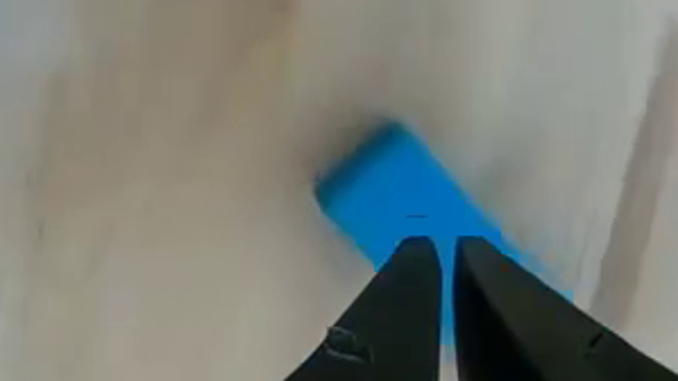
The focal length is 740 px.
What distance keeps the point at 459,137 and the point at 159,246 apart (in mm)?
71

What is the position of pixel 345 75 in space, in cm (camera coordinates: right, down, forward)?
(0.2, -2.5, 16.2)

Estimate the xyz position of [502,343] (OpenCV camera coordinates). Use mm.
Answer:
(18, 16, 79)

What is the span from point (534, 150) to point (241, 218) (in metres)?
0.070

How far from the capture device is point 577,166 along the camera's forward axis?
6.96 inches

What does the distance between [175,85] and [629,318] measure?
12.7cm

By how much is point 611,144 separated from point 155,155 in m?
0.107

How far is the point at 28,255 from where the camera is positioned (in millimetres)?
160

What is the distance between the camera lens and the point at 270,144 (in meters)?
0.163

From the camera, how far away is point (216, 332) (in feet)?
0.562

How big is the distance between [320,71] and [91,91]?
0.156ft

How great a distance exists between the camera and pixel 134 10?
0.152m

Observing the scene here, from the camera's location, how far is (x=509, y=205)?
176 millimetres

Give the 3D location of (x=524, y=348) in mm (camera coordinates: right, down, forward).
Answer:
(18, 15, 71)

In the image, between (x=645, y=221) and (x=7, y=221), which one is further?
(x=645, y=221)

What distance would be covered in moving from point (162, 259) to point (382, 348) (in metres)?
0.102

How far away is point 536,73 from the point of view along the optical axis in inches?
6.66

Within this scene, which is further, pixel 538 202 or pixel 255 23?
pixel 538 202

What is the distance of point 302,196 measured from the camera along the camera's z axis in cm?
16.7

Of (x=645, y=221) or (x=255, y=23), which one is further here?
(x=645, y=221)

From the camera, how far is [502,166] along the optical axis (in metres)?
0.173
